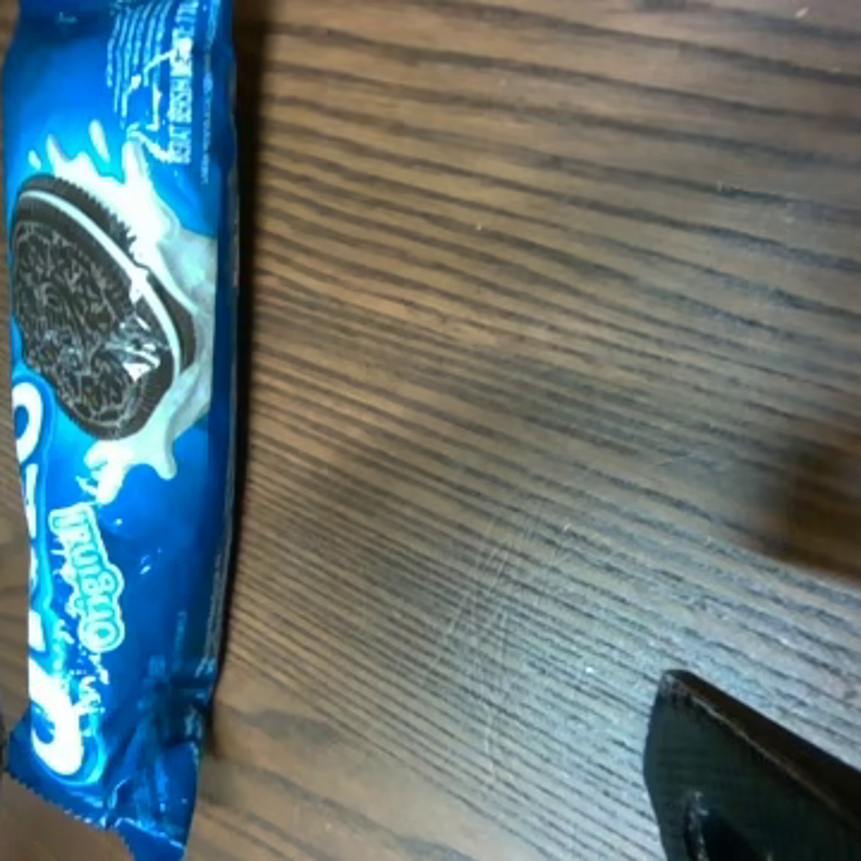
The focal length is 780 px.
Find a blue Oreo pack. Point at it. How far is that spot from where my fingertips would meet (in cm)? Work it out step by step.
Where the fingertips would meet: pixel (319, 711), depth ≈ 9.5 cm
Blue Oreo pack: pixel (118, 68), depth ≈ 12.9 cm
Forward = object depth - fingertip depth = 12.9 - 9.5 = 3.4 cm
Right of the fingertips ≈ -3.4 cm
Down from the fingertips ≈ -9.5 cm
Straight-line distance = sqrt(forward^2 + right^2 + down^2) = sqrt(3.4^2 + (-3.4)^2 + (-9.5)^2) = 10.6 cm
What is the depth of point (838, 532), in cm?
10.6
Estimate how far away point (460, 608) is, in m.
0.14
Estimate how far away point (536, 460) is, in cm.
12.9
